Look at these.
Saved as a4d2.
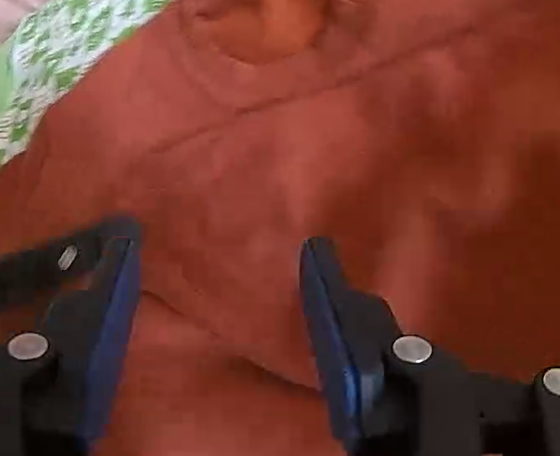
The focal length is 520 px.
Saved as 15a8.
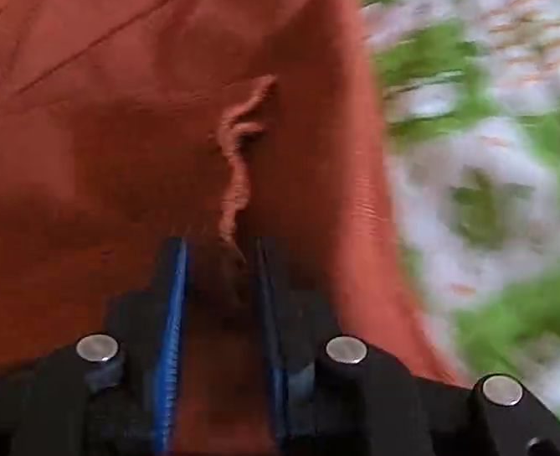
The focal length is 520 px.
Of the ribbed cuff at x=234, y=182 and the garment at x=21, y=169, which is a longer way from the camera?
The garment

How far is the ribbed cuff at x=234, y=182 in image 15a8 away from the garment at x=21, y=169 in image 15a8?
About 11.3 cm

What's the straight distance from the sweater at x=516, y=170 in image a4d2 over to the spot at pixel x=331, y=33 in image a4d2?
About 12.8 cm

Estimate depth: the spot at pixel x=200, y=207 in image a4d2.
About 24.6 cm

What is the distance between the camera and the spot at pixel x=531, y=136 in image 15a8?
About 14.1 cm

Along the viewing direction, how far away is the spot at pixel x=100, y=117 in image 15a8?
About 19.6 cm

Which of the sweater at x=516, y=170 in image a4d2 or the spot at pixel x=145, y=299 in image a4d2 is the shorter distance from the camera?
The sweater at x=516, y=170 in image a4d2

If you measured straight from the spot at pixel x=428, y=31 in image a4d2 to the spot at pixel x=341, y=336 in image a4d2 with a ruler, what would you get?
About 16.8 cm

